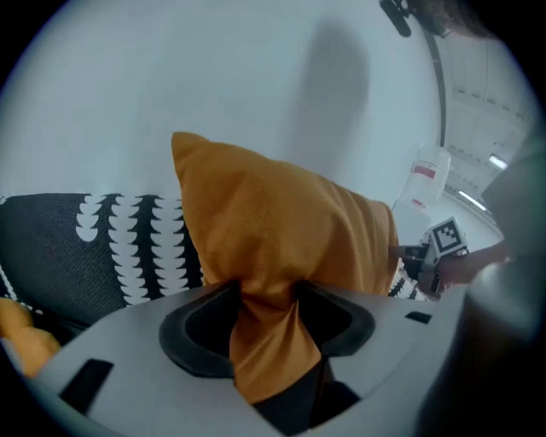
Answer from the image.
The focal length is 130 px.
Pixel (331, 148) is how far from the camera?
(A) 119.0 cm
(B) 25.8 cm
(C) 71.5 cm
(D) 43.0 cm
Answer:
(B)
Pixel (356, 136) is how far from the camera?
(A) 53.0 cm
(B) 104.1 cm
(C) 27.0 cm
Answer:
(C)
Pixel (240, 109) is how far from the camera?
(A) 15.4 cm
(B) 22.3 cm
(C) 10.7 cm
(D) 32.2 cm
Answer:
(A)
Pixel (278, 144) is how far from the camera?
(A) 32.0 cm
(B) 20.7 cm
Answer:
(B)
